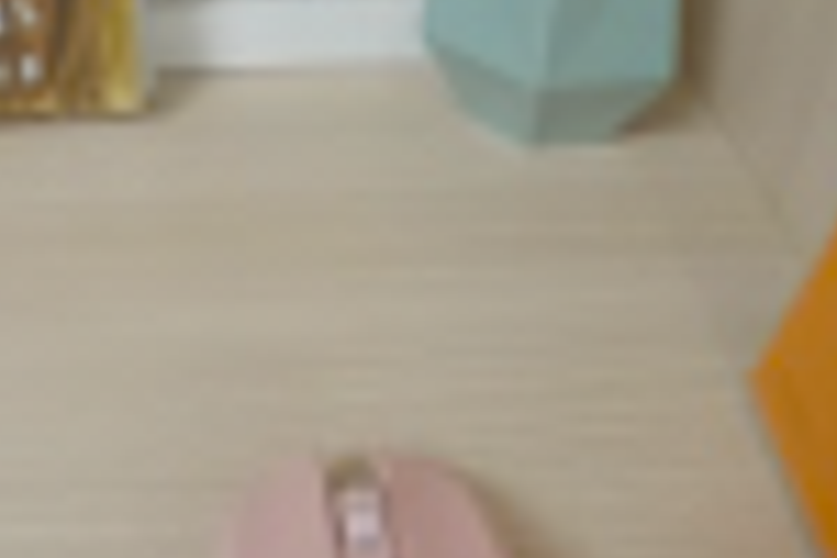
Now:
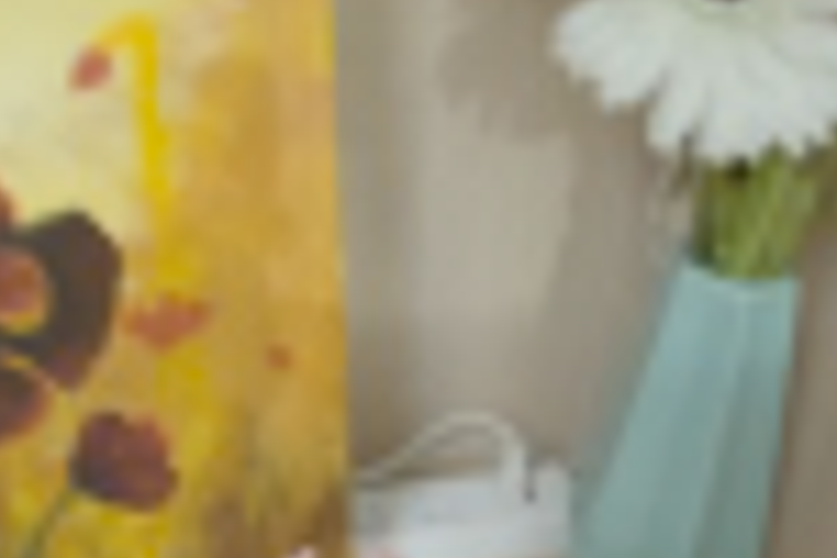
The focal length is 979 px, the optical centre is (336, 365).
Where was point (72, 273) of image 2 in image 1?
out of view
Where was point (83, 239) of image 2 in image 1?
out of view
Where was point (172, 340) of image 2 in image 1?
out of view
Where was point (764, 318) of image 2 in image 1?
out of view
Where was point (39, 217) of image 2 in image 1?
out of view
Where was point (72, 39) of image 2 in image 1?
out of view
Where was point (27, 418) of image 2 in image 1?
out of view
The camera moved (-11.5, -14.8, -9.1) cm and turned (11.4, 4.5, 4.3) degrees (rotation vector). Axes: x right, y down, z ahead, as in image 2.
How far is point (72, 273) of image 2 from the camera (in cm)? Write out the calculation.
In image 1: out of view, so can't triangulate
Depth ≈ 36.3 cm
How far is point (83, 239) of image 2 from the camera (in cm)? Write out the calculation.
In image 1: out of view, so can't triangulate
Depth ≈ 35.8 cm
